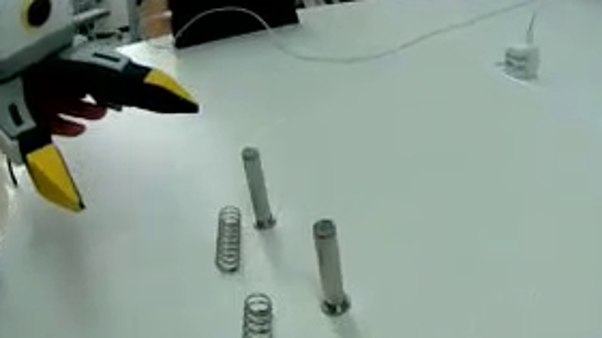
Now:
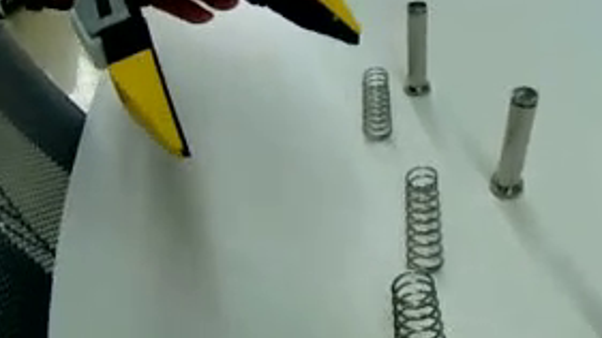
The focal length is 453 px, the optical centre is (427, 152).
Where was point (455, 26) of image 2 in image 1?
[306, 157]
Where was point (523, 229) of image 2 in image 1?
out of view
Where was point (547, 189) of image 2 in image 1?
[375, 302]
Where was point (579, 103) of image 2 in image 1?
[414, 217]
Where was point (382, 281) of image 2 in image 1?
out of view
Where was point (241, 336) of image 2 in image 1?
out of view
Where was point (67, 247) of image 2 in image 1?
out of view
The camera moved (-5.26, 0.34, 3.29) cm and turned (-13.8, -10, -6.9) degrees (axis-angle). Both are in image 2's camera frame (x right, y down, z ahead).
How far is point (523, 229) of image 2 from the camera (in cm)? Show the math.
In image 1: out of view, so can't triangulate
Estimated depth ~ 20.6 cm
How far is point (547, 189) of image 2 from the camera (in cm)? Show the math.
In image 1: (375, 302)
Lens distortion: too large to triangulate
Estimated depth ~ 22.5 cm
